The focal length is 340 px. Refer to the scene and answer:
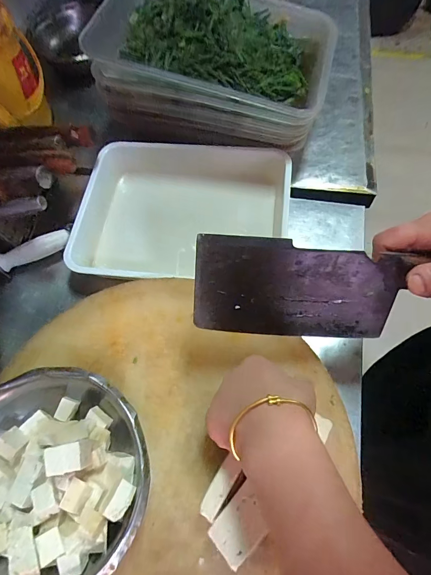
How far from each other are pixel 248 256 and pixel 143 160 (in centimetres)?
34.1

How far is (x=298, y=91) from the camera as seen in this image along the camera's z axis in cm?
50.2

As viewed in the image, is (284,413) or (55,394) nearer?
(284,413)

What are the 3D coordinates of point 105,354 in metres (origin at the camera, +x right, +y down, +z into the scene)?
(-0.131, 0.080, 0.403)

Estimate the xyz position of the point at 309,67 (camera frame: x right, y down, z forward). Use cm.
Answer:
(15.6, -36.4, 56.2)

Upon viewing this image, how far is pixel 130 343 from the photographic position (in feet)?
1.339

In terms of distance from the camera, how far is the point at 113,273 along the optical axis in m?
0.460

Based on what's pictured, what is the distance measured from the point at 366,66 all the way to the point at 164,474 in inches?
30.49

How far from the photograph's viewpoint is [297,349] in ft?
1.275

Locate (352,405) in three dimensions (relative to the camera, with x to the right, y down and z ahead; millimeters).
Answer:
(169, 146, 419)

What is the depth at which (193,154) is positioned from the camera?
53.8 centimetres

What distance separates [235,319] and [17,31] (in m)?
0.609

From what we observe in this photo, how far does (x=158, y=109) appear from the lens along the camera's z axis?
1.692ft

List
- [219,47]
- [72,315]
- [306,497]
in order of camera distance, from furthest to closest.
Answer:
1. [219,47]
2. [72,315]
3. [306,497]

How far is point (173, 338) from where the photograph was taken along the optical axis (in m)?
0.411

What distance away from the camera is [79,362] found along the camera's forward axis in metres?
0.400

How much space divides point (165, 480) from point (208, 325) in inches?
6.88

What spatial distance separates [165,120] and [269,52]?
186mm

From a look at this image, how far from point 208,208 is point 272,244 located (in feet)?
0.906

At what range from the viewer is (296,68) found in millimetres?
530

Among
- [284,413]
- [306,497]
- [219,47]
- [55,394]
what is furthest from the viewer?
[219,47]

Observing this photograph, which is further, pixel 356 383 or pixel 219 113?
pixel 219 113

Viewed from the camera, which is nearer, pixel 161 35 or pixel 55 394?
pixel 55 394
